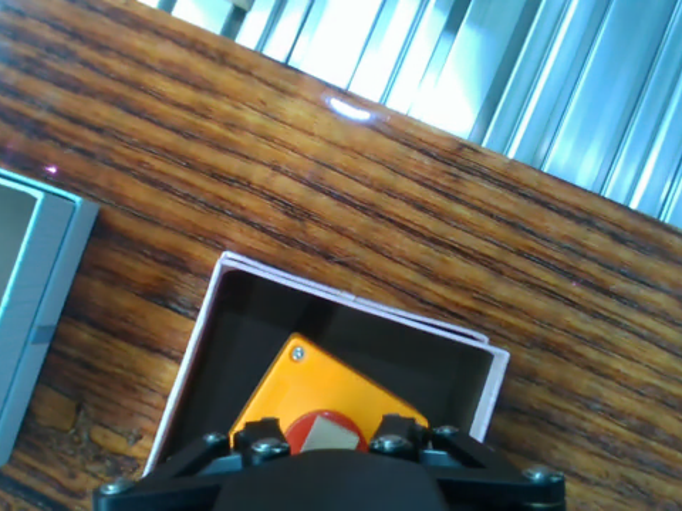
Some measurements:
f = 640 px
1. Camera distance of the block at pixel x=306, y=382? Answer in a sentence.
I'd estimate 30.6 cm.
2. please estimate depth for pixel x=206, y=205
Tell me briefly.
Roughly 37.8 cm from the viewpoint.
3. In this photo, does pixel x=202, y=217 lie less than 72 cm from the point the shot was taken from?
Yep
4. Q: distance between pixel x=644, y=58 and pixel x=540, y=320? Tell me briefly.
About 17.4 cm, straight-line.
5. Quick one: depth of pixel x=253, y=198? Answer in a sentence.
It's 37.9 cm away.
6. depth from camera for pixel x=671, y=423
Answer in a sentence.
The depth is 38.7 cm.
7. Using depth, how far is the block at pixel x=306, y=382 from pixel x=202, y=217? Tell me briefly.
roughly 12.7 cm
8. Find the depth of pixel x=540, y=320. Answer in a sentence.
It's 38.5 cm away.
